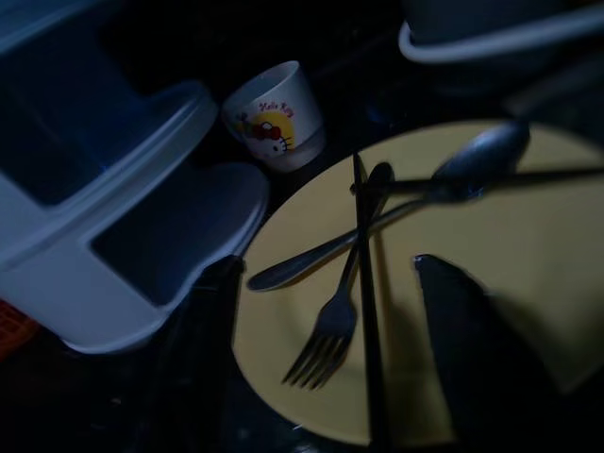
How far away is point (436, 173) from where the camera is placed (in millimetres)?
254

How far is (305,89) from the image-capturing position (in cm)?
34.6

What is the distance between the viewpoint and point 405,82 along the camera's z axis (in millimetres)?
395

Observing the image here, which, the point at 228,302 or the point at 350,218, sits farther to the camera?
the point at 350,218

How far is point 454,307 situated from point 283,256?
186 millimetres

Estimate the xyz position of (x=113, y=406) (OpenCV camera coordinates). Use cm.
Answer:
(-12.9, 12.7, 25.9)

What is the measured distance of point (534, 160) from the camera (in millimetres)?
212

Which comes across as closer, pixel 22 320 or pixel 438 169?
pixel 438 169

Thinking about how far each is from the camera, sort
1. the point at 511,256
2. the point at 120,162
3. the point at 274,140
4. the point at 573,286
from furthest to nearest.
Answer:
the point at 274,140 > the point at 120,162 > the point at 511,256 > the point at 573,286

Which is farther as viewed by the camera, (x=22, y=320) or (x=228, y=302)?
(x=22, y=320)

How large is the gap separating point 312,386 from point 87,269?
16.4cm

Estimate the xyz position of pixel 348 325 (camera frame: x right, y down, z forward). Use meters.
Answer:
(0.025, 0.057, 0.208)

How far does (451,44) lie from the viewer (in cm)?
29.3

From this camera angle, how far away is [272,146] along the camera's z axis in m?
0.35

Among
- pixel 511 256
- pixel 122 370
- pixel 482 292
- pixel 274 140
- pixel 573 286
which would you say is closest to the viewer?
pixel 482 292

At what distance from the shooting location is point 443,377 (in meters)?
0.09

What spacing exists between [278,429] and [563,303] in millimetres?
140

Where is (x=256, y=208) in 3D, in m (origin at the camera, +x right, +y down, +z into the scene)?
(-0.040, -0.010, 0.323)

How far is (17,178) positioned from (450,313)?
236 mm

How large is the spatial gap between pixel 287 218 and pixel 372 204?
0.07 meters

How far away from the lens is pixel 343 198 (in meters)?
0.29

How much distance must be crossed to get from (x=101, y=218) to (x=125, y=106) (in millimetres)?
198

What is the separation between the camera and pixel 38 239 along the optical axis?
0.23 meters
